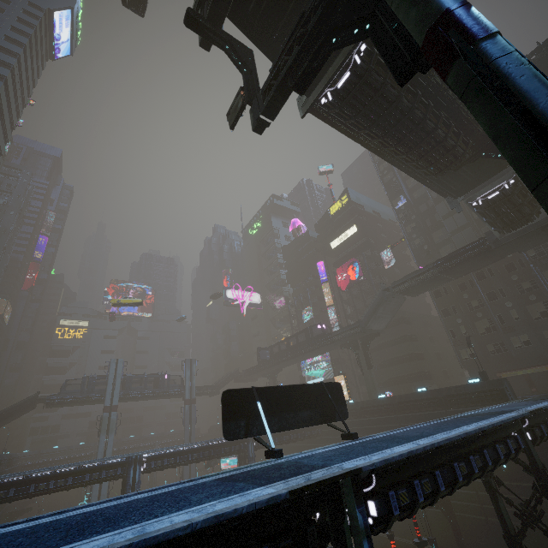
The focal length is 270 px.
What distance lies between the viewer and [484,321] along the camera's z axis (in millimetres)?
36969

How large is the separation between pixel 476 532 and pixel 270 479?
32102mm

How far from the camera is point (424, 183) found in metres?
24.1

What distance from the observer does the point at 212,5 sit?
13133 millimetres

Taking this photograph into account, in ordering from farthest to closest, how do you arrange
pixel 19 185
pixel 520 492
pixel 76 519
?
pixel 19 185, pixel 520 492, pixel 76 519

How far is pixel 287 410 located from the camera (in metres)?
13.8

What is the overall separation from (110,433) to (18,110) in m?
54.9

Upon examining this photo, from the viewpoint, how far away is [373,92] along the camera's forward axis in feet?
47.5

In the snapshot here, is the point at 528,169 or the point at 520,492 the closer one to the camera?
the point at 528,169

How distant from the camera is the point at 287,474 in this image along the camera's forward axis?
7609 millimetres

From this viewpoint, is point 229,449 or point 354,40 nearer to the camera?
point 354,40

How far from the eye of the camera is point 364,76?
13656 millimetres

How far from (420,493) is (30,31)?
71.3 meters

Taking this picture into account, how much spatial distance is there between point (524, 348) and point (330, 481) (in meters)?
38.0

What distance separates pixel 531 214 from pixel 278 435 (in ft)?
124

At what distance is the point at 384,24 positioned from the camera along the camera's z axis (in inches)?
275

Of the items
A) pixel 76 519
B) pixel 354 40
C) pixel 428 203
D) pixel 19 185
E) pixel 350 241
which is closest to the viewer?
pixel 76 519

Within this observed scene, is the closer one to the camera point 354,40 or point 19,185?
point 354,40

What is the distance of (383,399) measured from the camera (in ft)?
118

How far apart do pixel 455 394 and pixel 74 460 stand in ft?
254

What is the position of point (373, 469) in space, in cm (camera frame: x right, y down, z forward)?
(293, 575, 805)

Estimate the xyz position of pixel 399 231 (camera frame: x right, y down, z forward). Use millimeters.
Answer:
(30702, -10374, 67062)

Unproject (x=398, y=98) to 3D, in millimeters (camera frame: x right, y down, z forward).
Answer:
(6781, -9578, 14914)
